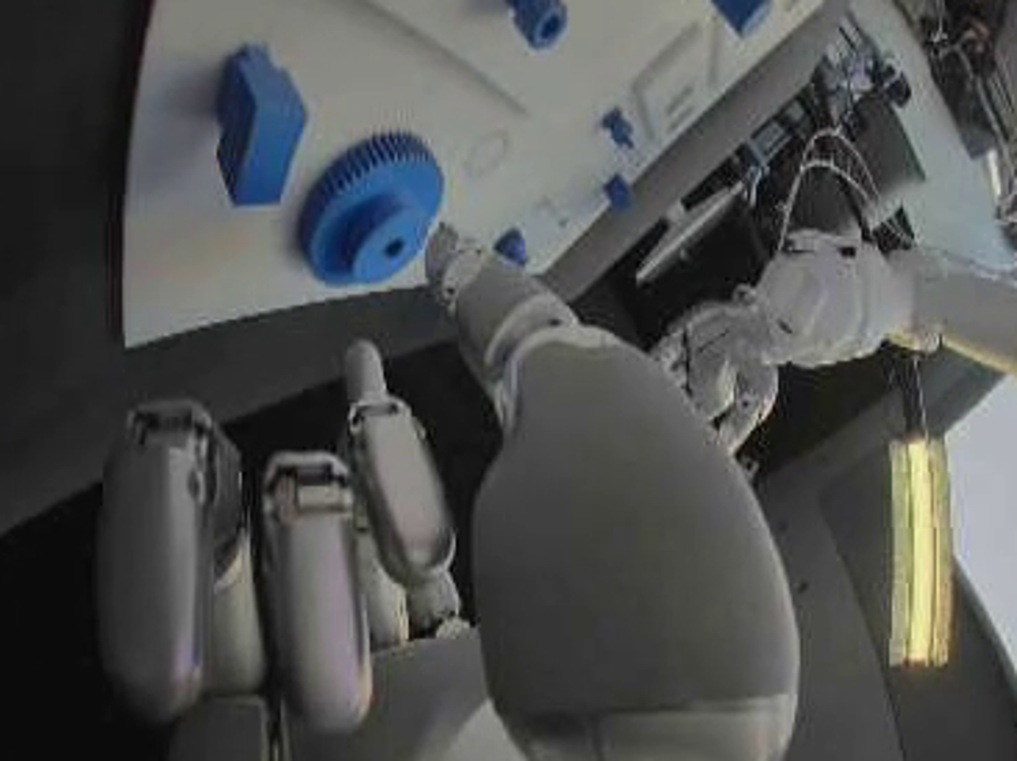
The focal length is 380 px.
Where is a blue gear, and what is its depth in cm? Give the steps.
Location: (370, 209)
Edges: (314, 268), (430, 152)
Size in pixels = √((430 - 314)² + (268 - 152)²) = 164 px
Physical size ≈ 5.4 cm
Distance = focal length · physical size / size in pixels = 380 · 5.4 / 164 = 12.5 cm
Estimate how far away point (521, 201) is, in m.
0.226
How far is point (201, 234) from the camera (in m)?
0.095
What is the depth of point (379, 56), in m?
0.087
